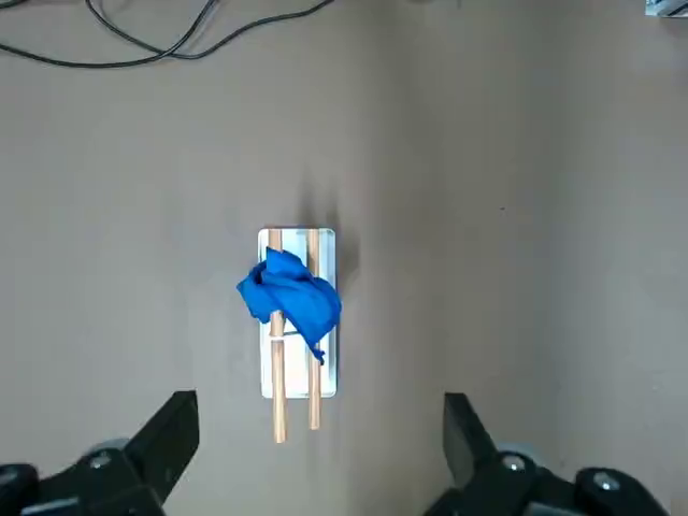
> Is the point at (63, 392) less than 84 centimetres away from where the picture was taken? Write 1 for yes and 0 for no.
1
